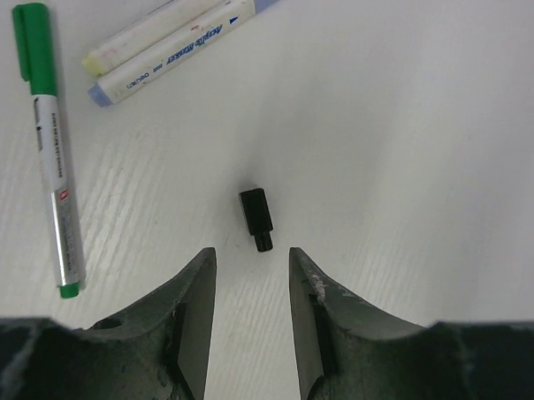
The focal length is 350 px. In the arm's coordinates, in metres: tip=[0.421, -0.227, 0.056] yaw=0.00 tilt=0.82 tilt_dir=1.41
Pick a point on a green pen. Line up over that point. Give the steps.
Green pen: at (32, 26)
Spot straight below the gripper: (238, 240)
Gap right in the image ≈ -0.095 m
Gap up in the image ≈ 0.103 m
Image right, in the arm's axes = (cos(yaw), sin(yaw)) = (cos(0.00), sin(0.00)) = (1.000, 0.000)
Image up, in the arm's axes = (-sin(yaw), cos(yaw)) = (0.000, 1.000)
Move = gap right · image right + gap up · image up = -0.095 · (1.000, 0.000) + 0.103 · (0.000, 1.000) = (-0.095, 0.103) m
Target = tip + move = (0.421, -0.227) + (-0.095, 0.103) = (0.326, -0.124) m
Length of the move = √((-0.095)² + 0.103²) = 0.140 m
Lined up before the move (within 0.02 m)? 0.140 ≥ 0.02, so no
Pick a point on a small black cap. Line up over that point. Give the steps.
Small black cap: at (254, 200)
Spot straight below the gripper: (238, 240)
Gap right in the image ≈ 0.006 m
Gap up in the image ≈ 0.023 m
Image right, in the arm's axes = (cos(yaw), sin(yaw)) = (cos(0.00), sin(0.00)) = (1.000, 0.000)
Image up, in the arm's axes = (-sin(yaw), cos(yaw)) = (0.000, 1.000)
Move = gap right · image right + gap up · image up = 0.006 · (1.000, 0.000) + 0.023 · (0.000, 1.000) = (0.006, 0.023) m
Target = tip + move = (0.421, -0.227) + (0.006, 0.023) = (0.427, -0.204) m
Length of the move = √(0.006² + 0.023²) = 0.024 m
Lined up before the move (within 0.02 m)? 0.024 ≥ 0.02, so no
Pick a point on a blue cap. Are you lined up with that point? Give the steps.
Blue cap: at (96, 93)
Spot straight below the gripper: (238, 240)
Gap right in the image ≈ -0.069 m
Gap up in the image ≈ 0.074 m
Image right, in the arm's axes = (cos(yaw), sin(yaw)) = (cos(0.00), sin(0.00)) = (1.000, 0.000)
Image up, in the arm's axes = (-sin(yaw), cos(yaw)) = (0.000, 1.000)
Move = gap right · image right + gap up · image up = -0.069 · (1.000, 0.000) + 0.074 · (0.000, 1.000) = (-0.069, 0.074) m
Target = tip + move = (0.421, -0.227) + (-0.069, 0.074) = (0.352, -0.153) m
Length of the move = √((-0.069)² + 0.074²) = 0.101 m
Lined up (within 0.02 m)? 0.101 ≥ 0.02, so no
